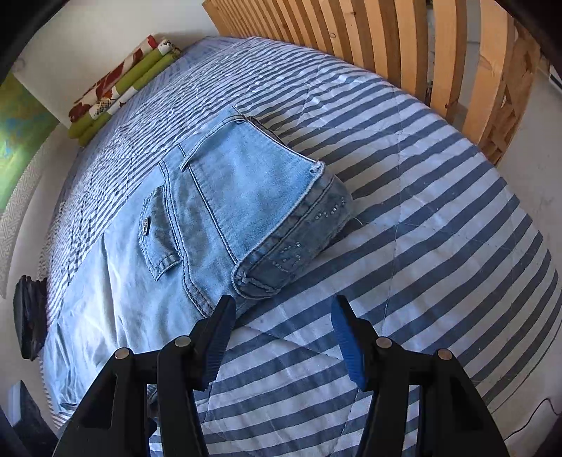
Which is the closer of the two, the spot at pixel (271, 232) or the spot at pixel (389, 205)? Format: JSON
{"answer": "spot at pixel (271, 232)"}

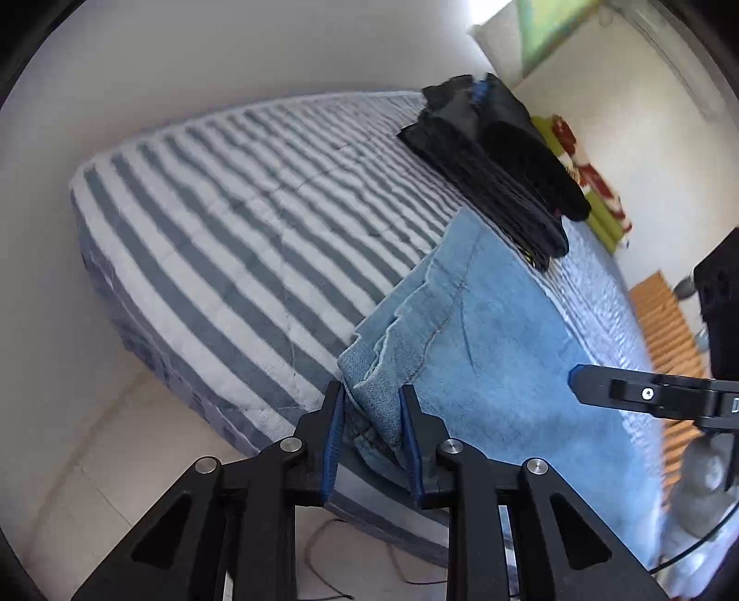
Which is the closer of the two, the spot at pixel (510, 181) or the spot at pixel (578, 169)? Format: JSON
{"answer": "spot at pixel (510, 181)"}

